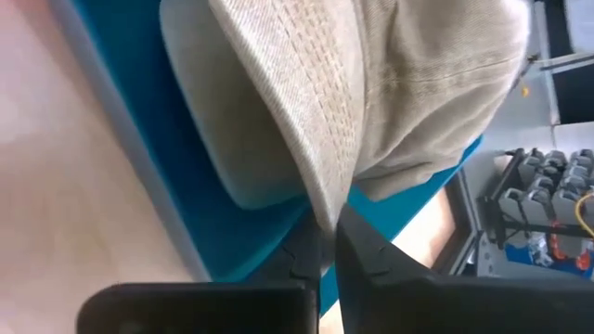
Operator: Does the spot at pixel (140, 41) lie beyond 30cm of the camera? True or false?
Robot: False
